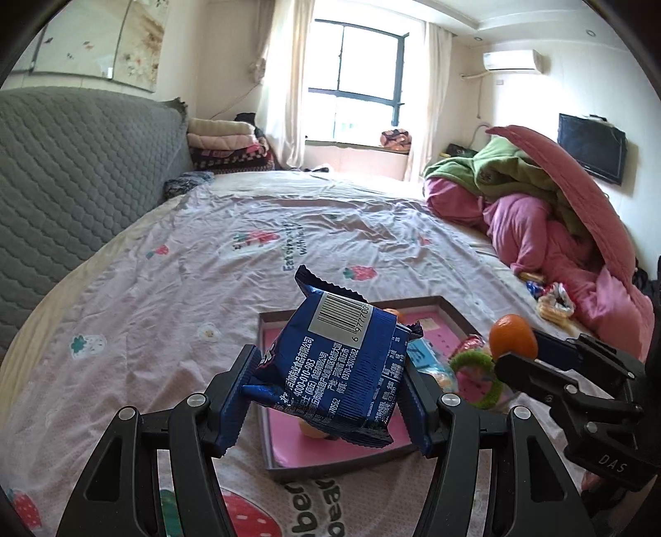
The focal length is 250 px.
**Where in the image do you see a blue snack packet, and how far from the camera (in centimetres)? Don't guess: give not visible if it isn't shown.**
(339, 364), 9 centimeters

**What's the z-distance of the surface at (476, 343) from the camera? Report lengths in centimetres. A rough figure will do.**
27 centimeters

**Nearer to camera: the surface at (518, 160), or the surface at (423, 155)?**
the surface at (518, 160)

